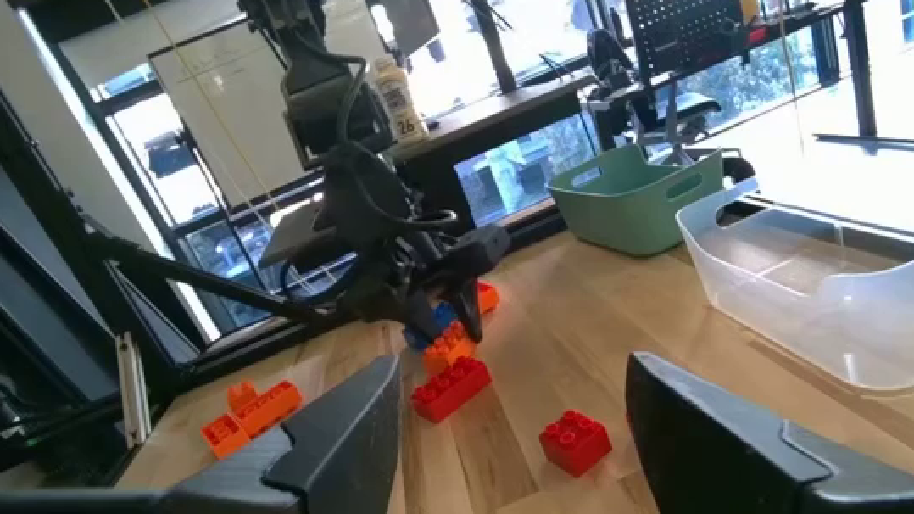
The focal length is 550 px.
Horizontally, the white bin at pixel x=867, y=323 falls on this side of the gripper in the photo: right
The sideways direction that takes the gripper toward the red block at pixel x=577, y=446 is right.
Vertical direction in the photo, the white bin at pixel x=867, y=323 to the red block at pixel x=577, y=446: down.
